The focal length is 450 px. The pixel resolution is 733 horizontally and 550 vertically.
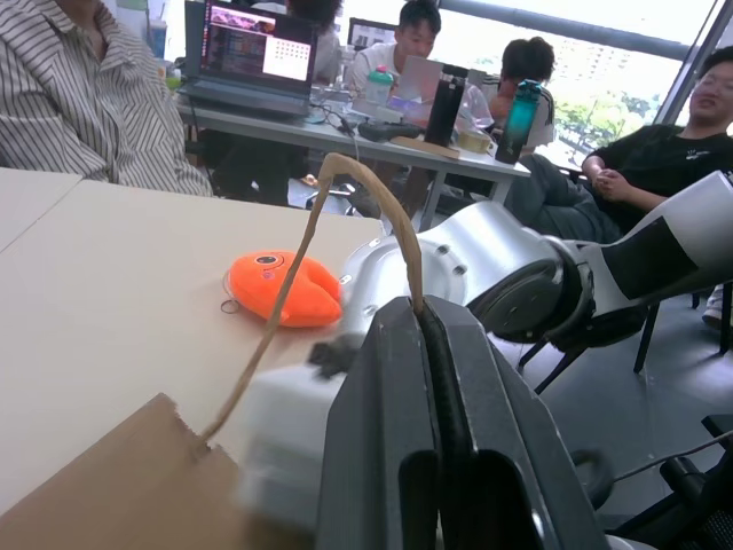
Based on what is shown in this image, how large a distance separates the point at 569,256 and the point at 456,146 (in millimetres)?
1064

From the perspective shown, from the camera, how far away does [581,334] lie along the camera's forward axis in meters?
0.293

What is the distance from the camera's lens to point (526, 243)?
0.240 meters

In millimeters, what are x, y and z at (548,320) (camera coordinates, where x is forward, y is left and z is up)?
(280, -114, -28)

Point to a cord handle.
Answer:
(399, 219)

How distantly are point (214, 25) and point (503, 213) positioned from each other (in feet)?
4.625

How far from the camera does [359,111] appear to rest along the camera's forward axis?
4.157 feet

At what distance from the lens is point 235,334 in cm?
42.6

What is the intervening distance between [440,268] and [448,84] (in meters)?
1.064

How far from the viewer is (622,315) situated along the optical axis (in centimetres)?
29.0

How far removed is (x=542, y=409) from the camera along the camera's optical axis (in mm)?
65

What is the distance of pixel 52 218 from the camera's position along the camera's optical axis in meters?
0.546

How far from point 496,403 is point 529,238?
201 mm

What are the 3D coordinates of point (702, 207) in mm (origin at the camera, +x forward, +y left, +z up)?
(251, -191, 38)

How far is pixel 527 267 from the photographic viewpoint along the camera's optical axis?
22.9 centimetres

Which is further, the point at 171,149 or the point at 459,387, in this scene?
the point at 171,149

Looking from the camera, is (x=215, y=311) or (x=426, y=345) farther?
(x=215, y=311)

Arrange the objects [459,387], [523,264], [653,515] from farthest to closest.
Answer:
[653,515] → [523,264] → [459,387]
